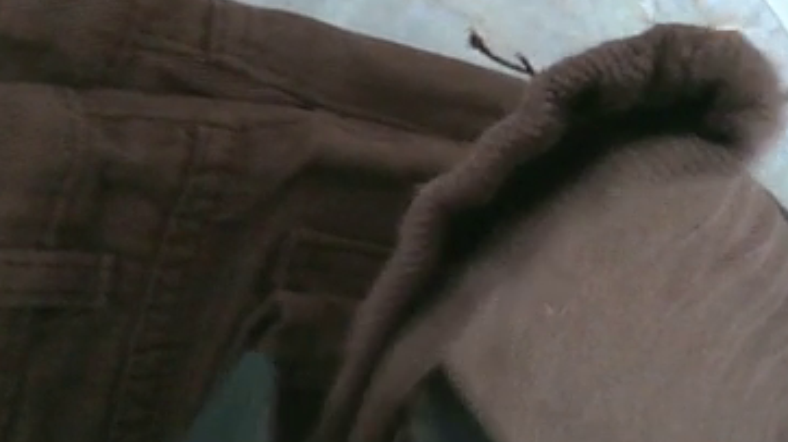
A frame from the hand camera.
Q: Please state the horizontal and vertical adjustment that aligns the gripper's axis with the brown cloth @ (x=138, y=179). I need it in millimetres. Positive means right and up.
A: (-44, -31)
